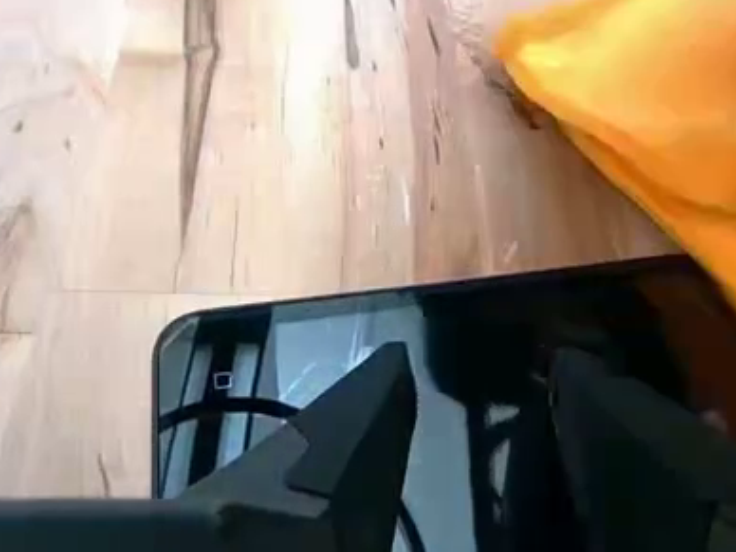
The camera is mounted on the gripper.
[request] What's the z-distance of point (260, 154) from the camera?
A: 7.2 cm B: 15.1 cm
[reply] B
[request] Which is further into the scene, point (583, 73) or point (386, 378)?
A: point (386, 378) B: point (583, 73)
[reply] B
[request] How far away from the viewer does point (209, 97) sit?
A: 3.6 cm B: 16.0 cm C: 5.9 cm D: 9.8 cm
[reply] B
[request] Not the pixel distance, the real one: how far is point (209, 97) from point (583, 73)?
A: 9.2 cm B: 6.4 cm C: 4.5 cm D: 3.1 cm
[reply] A
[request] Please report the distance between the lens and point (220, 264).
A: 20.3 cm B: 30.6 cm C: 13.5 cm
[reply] C
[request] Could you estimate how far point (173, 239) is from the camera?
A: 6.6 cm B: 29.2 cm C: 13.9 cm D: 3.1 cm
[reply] C
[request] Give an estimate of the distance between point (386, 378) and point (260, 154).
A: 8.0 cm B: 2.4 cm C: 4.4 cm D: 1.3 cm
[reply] A
